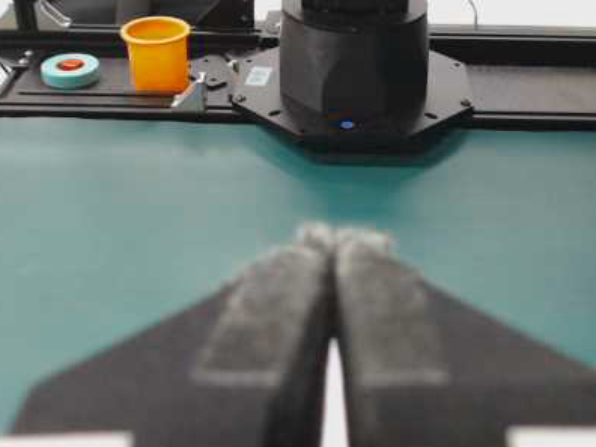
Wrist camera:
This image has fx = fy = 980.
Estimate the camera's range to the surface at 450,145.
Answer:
roughly 80.4 cm
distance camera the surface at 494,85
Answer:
roughly 90.0 cm
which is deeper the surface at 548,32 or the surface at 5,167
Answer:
the surface at 548,32
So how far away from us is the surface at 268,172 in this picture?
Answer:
roughly 76.4 cm
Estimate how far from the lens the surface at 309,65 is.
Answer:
roughly 76.5 cm
